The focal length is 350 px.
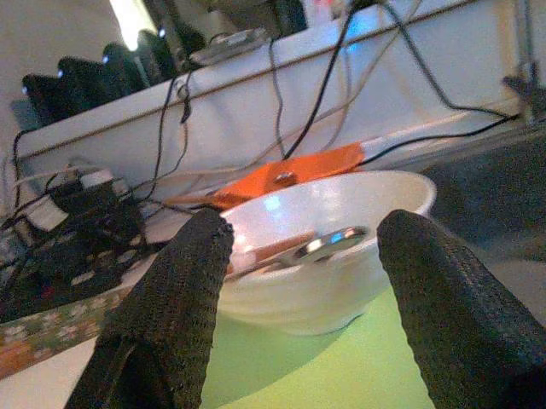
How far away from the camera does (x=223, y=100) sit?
58.2 centimetres

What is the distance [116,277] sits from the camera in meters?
0.41

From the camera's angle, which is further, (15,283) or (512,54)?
(512,54)

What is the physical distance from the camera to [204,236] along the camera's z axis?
8.6cm

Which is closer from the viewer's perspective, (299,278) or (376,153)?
(299,278)

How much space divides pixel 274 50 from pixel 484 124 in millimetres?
348

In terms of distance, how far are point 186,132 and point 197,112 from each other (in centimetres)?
4.3

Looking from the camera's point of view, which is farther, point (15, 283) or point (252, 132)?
point (252, 132)

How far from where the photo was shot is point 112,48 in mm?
631

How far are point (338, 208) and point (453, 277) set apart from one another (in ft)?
0.62

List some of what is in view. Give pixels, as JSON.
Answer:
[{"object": "spoon", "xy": [321, 245]}]

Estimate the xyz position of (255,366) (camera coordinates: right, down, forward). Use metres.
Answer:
(-0.010, 0.084, 0.178)

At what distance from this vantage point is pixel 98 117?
611 millimetres

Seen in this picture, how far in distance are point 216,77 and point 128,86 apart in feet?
0.65

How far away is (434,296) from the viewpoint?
0.07m

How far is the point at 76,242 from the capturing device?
0.40 meters

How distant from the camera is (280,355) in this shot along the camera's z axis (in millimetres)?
180

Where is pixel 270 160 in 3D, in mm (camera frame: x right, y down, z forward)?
(-7, -76, 590)
